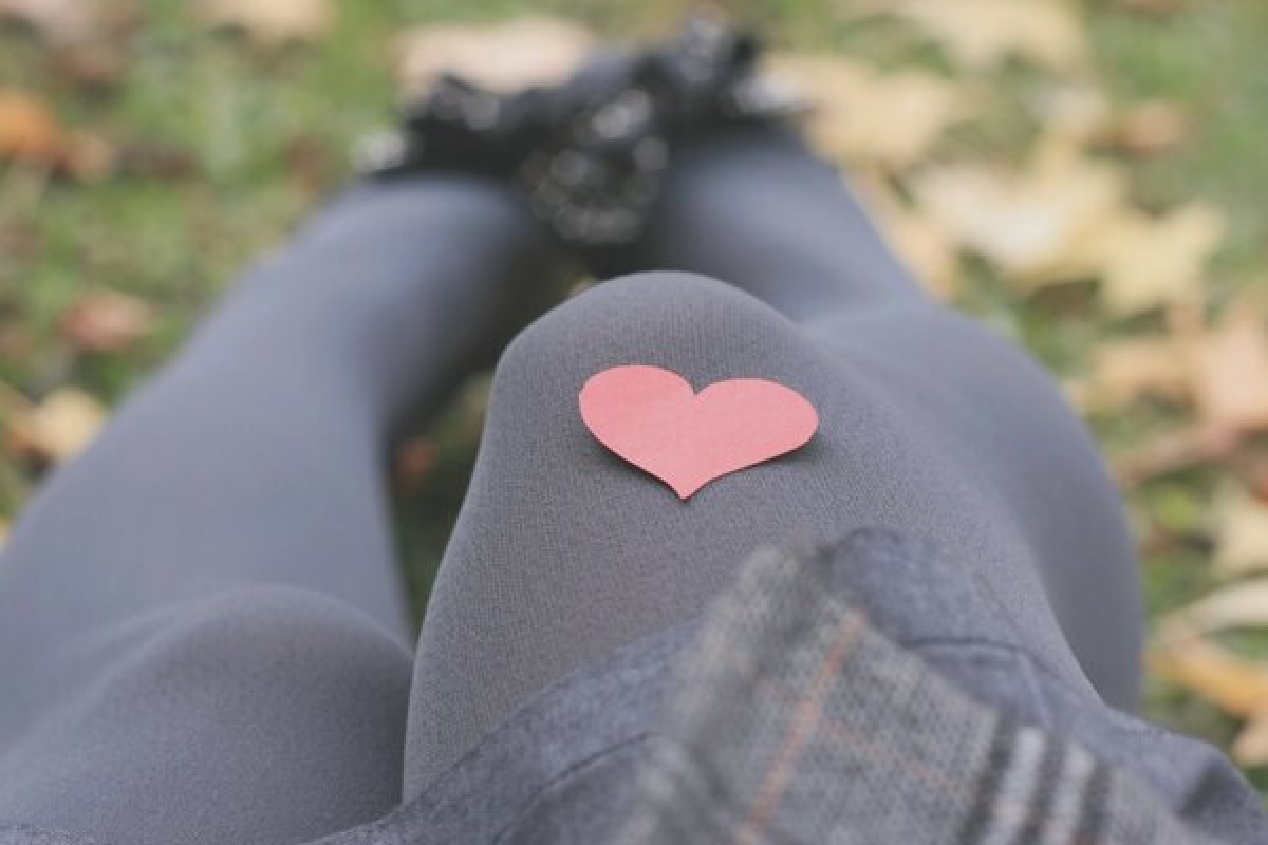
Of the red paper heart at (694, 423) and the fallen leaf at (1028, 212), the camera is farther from the fallen leaf.
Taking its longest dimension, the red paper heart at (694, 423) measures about 0.071 m.
